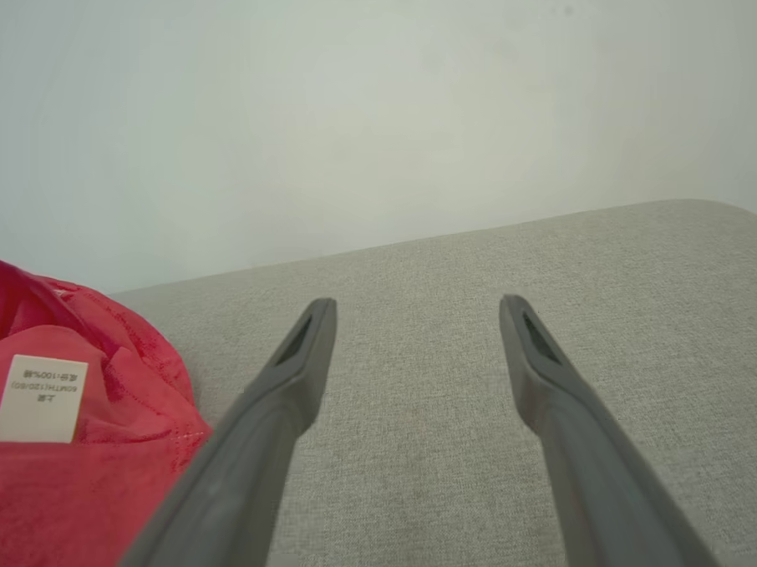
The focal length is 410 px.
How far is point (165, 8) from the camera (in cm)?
49.3
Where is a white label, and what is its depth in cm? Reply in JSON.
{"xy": [47, 380], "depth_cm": 16.8}
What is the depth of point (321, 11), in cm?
50.2
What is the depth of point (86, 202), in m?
0.60
